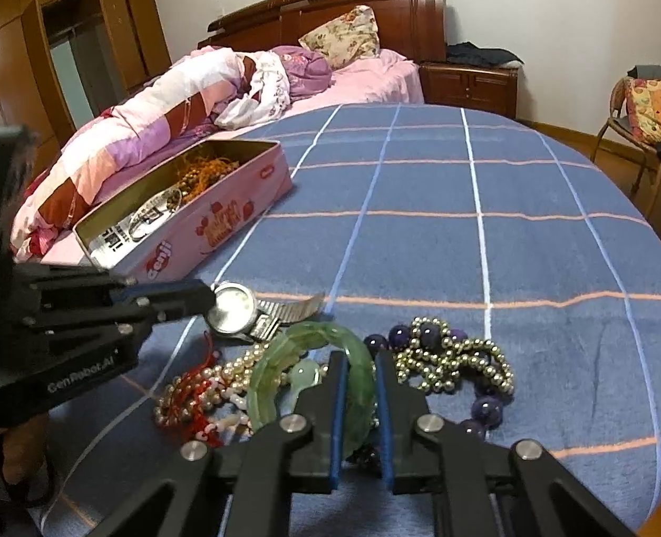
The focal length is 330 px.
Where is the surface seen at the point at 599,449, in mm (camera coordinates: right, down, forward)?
(111, 76, 83)

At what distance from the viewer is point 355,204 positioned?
26.7 cm

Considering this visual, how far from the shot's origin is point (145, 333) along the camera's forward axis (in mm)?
121

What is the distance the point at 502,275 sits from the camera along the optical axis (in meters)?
0.177

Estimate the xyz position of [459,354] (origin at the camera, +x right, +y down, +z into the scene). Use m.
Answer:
(0.059, 0.040, 0.137)

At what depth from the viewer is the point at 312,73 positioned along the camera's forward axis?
1184 mm

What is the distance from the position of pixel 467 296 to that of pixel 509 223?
0.081m

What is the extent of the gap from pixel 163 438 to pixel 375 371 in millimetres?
123

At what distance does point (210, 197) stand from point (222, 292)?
0.299 ft

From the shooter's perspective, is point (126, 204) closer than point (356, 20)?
Yes

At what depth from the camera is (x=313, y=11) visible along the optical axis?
1599 millimetres

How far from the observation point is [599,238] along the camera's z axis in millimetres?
172

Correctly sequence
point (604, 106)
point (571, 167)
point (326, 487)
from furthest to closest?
1. point (604, 106)
2. point (571, 167)
3. point (326, 487)

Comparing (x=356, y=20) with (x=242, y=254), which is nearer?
(x=242, y=254)

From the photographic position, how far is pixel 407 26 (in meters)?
1.406

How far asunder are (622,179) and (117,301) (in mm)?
1979

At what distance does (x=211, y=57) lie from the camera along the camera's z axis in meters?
0.958

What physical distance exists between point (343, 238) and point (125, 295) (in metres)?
0.153

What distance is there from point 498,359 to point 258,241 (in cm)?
19.6

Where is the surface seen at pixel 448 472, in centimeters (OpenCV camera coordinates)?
(2.5, 4.4, 5.6)

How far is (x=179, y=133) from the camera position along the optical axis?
0.975 meters

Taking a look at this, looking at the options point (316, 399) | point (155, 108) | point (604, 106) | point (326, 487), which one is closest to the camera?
point (326, 487)

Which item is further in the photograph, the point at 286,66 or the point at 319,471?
the point at 286,66
